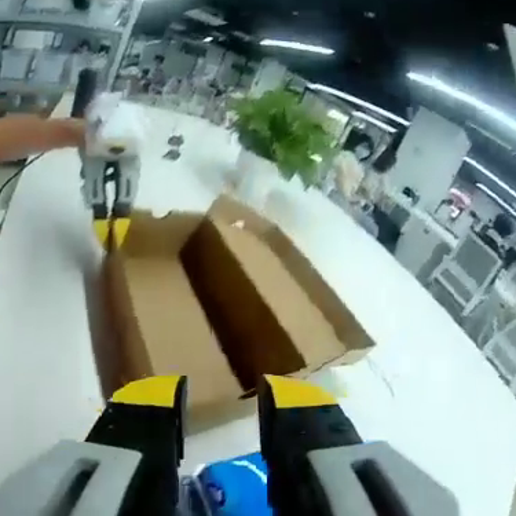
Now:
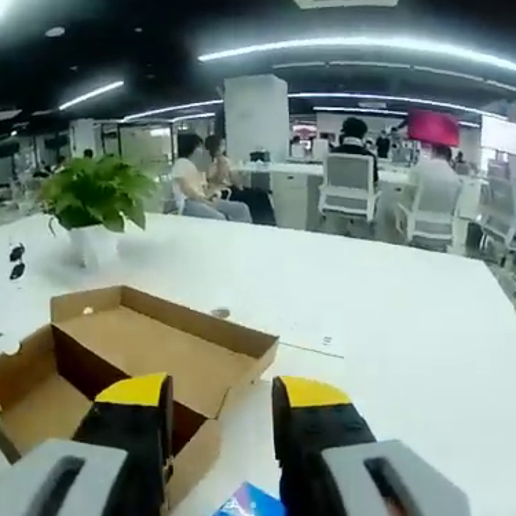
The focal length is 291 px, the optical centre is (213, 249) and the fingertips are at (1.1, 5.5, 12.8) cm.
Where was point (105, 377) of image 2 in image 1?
[223, 287]
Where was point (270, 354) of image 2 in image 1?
[360, 353]
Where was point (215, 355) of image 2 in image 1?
[323, 328]
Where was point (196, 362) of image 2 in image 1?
[308, 324]
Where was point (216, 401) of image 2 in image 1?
[316, 362]
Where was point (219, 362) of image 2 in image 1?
[325, 336]
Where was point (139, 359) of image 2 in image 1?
[270, 292]
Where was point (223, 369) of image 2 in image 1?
[326, 343]
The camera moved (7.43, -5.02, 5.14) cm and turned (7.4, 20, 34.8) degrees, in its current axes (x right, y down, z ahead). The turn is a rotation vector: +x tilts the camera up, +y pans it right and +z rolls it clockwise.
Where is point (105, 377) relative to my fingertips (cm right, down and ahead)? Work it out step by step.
In image 1: (223, 287)
Lens distortion: too large to triangulate
Depth by eye: about 32.1 cm
Right of the camera: about -13.6 cm
Down from the camera: about 16.2 cm
Offset = (right, down, depth) - fingertips = (-13.6, 16.2, 32.1) - (1.1, 5.5, 12.8) = (-14.7, 10.7, 19.3) cm
Would closing now pinch that exact spot? no
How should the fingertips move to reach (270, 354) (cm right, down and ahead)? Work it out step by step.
In image 1: (360, 353)
Lens distortion: too large to triangulate
Depth by eye: about 33.2 cm
Right of the camera: about 6.9 cm
Down from the camera: about 12.8 cm
Offset = (right, down, depth) - fingertips = (6.9, 12.8, 33.2) - (1.1, 5.5, 12.8) = (5.8, 7.3, 20.4) cm
Would closing now pinch that exact spot? no
